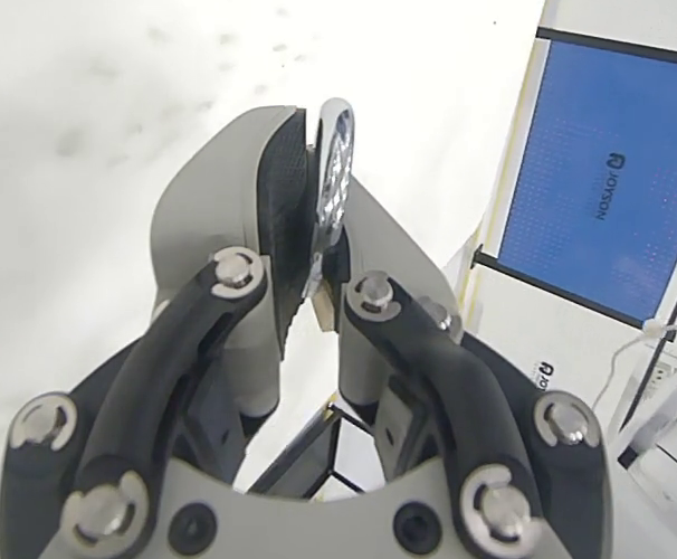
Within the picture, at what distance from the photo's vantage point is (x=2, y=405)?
17.5 cm

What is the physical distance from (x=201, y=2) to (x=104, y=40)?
3.7 cm

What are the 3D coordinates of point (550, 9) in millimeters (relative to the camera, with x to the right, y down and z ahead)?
(1160, -1438, 2684)

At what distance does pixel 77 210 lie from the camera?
0.160 metres

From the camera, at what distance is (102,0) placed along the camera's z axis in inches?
5.10

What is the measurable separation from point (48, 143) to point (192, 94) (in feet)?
0.171

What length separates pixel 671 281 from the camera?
9.914 ft

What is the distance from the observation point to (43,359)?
17.9 cm

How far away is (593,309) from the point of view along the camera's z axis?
3420mm

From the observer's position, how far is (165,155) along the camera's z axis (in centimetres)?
17.9

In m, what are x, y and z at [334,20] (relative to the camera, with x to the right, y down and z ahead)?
(-0.001, -0.114, 0.221)

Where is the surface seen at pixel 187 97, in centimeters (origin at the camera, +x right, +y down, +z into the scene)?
(-5.2, -6.1, 17.2)

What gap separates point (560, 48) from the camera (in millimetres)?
2738

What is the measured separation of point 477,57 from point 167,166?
0.321 meters

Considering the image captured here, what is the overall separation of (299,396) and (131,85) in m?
0.291

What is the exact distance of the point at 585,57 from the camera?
2692 millimetres
